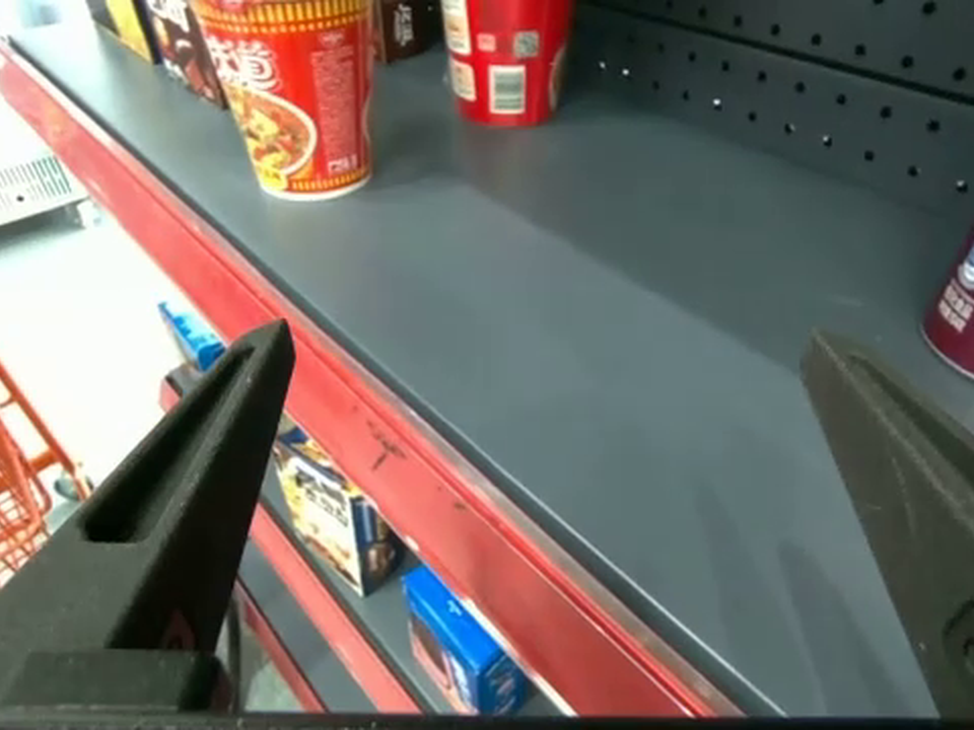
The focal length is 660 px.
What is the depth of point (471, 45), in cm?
40.3
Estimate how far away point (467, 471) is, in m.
0.245
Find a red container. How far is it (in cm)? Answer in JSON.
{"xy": [504, 33], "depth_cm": 39.0}
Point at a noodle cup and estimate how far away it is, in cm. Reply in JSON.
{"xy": [289, 43], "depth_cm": 30.0}
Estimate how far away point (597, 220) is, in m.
0.369
